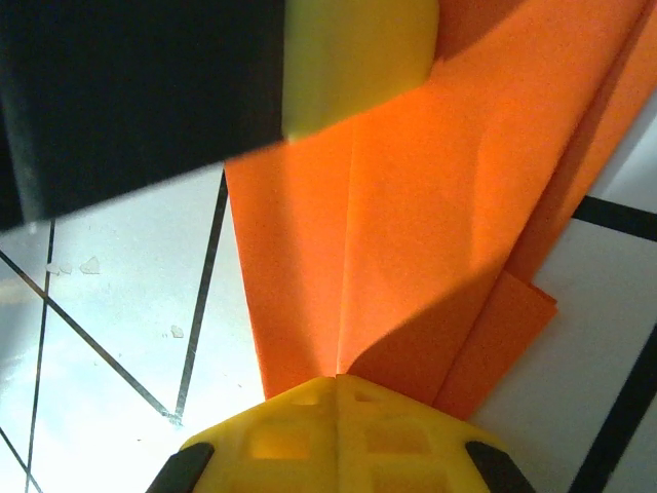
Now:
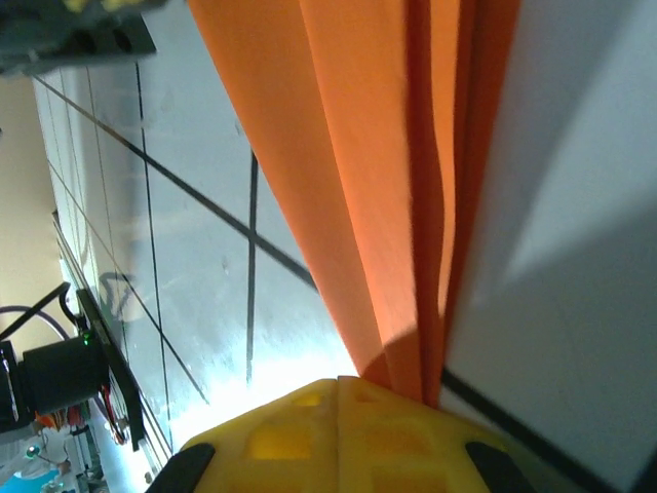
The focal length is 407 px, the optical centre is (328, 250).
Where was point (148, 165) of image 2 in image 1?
[48, 307]
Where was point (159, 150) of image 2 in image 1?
[68, 301]
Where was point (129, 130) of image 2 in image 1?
[26, 263]
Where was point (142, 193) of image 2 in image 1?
[32, 327]
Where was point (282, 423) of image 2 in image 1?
on the gripper
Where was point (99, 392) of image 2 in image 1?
out of view
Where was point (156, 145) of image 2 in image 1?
[64, 294]
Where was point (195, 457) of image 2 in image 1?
on the gripper
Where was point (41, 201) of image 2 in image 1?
out of view
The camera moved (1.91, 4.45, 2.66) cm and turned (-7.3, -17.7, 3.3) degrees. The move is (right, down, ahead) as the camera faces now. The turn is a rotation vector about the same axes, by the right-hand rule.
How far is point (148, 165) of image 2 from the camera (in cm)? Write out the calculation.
Match in image 1: (48, 307)
Lens distortion: small
Without the rotation = (48, 307) rotated by (7.3, 17.7, -3.3) degrees = (208, 261)
Parallax in y = 261 − 165 = 96 px
Pixels from centre = 261 − 250 = 11 px
Depth = (focal length × move down − pixels from centre × move ahead) / parallax = (407 × 4.45 − 11 × 2.66) / 96 = (1811.15 − 29.26) / 96 = 1781.89 / 96 = 18.6 cm
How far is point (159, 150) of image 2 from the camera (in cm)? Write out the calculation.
Match in image 1: (68, 301)
Lens distortion: small
Without the rotation = (68, 301) rotated by (7.3, 17.7, -3.3) degrees = (223, 255)
Parallax in y = 255 − 150 = 105 px
Pixels from centre = 255 − 250 = 5 px
Depth = (focal length × move down − pixels from centre × move ahead) / parallax = (407 × 4.45 − 5 × 2.66) / 105 = (1811.15 − 13.3) / 105 = 1797.85 / 105 = 17.1 cm
